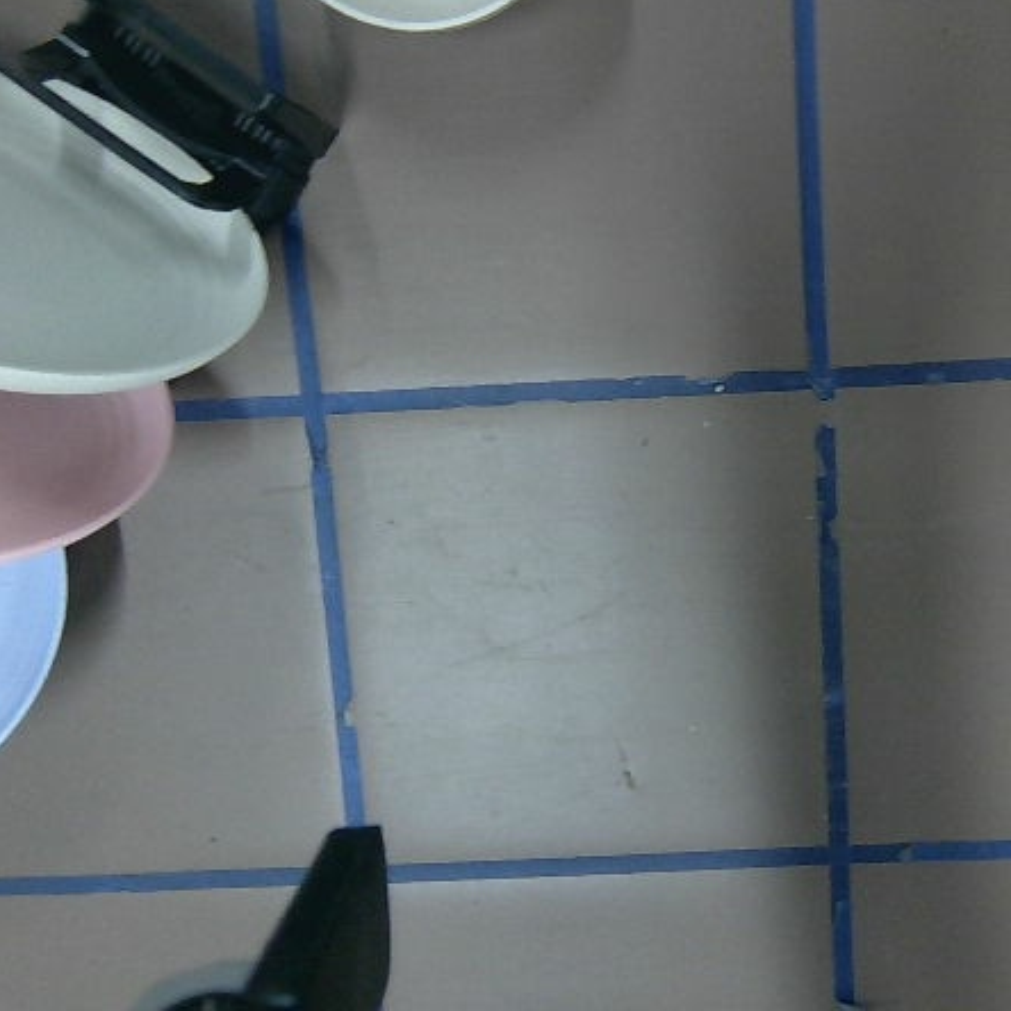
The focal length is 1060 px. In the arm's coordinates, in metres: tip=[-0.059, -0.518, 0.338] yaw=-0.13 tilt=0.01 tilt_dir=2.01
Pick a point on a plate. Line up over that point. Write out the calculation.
Plate: pixel (44, 269)
Spot straight below the gripper: (656, 515)
Offset right in the image ~ -0.233 m
Offset up in the image ~ 0.115 m
Image right, in the arm's axes = (cos(yaw), sin(yaw)) = (cos(-0.13), sin(-0.13)) = (0.992, -0.130)
Image up, in the arm's axes = (-sin(yaw), cos(yaw)) = (0.130, 0.992)
Move = offset right * image right + offset up * image up = -0.233 * (0.992, -0.130) + 0.115 * (0.130, 0.992) = (-0.216, 0.144) m
Goal = tip + move = (-0.059, -0.518) + (-0.216, 0.144) = (-0.275, -0.374) m
Distance to move = sqrt((-0.216)**2 + 0.144**2) = 0.260 m
Already lined up (within 0.02 m)? 0.260 >= 0.02, so no
